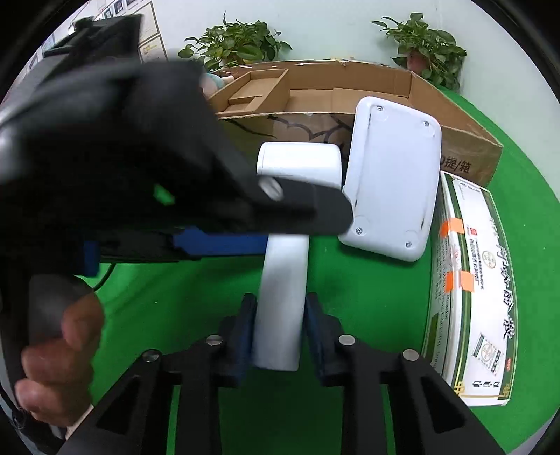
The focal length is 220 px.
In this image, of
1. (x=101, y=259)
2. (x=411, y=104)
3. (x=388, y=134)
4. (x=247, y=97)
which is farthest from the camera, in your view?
(x=411, y=104)

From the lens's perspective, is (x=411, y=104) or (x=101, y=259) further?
(x=411, y=104)

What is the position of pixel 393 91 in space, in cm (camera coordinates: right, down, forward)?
(25.0, -33.0, 33.3)

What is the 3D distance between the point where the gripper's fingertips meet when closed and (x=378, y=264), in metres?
0.07

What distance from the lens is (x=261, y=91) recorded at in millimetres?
265

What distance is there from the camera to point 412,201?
0.12 metres

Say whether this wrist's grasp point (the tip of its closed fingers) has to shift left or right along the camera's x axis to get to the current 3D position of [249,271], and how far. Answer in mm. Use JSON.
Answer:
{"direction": "left", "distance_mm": 22}

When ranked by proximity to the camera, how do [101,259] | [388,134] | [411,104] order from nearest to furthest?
[101,259] → [388,134] → [411,104]

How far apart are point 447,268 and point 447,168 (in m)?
0.10

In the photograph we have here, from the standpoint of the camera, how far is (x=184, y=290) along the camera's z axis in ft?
0.49

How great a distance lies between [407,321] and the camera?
11.6 centimetres

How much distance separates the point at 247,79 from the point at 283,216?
38.2 cm

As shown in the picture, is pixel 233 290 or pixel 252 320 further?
pixel 233 290

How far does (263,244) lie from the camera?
0.13m

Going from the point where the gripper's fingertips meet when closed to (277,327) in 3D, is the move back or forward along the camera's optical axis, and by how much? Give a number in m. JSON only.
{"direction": "back", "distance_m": 0.033}

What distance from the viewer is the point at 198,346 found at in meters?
0.07

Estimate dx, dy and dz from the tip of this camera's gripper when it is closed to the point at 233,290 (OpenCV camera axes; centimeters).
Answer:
(-3.3, -0.3, 1.5)

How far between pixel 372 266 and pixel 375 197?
50 mm

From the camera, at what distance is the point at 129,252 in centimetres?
9.7

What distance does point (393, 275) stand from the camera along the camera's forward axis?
0.447 feet

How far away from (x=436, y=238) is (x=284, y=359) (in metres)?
0.14

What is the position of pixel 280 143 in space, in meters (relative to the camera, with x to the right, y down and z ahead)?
(0.001, -0.067, 0.135)

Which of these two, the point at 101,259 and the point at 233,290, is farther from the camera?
the point at 233,290

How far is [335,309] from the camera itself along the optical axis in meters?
0.13

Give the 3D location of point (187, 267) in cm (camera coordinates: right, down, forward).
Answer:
(-7.3, 2.0, 16.0)

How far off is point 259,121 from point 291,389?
18.7 cm

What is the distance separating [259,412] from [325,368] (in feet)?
0.21
